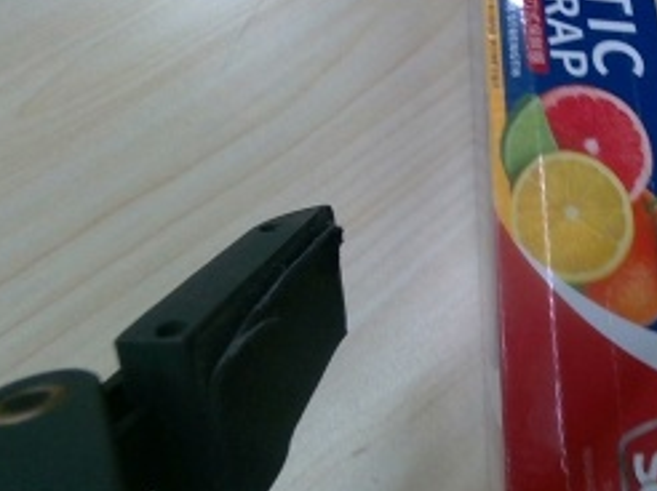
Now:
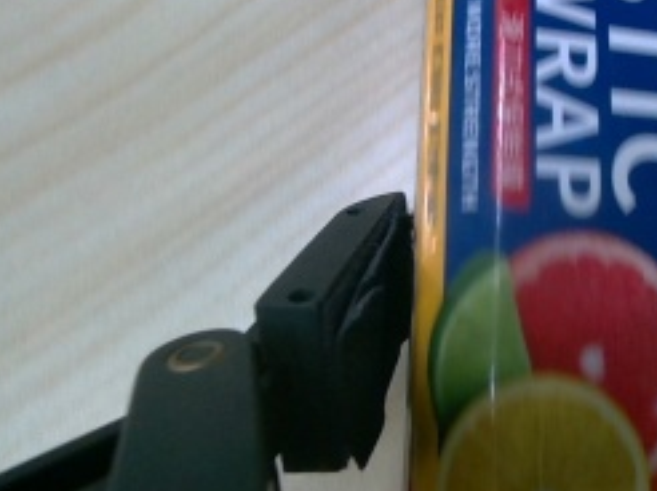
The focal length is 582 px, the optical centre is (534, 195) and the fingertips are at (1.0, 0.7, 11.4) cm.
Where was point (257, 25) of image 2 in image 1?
[372, 106]
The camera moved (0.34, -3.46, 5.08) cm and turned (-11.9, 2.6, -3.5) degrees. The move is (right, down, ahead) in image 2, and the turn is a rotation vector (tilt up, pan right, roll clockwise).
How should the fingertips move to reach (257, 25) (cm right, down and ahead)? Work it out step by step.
In image 1: (372, 106)
Lens distortion: small
Corrected for the turn = (372, 106) rotated by (11.9, -2.6, 3.5) degrees = (343, -38)
Parallax in x = 343 - 257 = 86 px
Pixels from centre = 343 - 534 = -191 px
Depth = (focal length × move right - pixels from centre × move ahead) / parallax = (582 × 0.34 - (-191) × 5.08) / 86 = (197.88 - (-970.28)) / 86 = 1168.16 / 86 = 13.6 cm
Right of the camera = (x - centre x) × depth / focal length = (257 - 534) × 13.6 / 582 = -6.5 cm
Down from the camera = (y - centre y) × depth / focal length = (25 - 195) × 13.6 / 582 = -4.0 cm
Offset = (right, down, depth) - fingertips = (-6.5, -4.0, 13.6) - (1.0, 0.7, 11.4) = (-7.5, -4.7, 2.2) cm
Would closing now pinch that exact spot? no
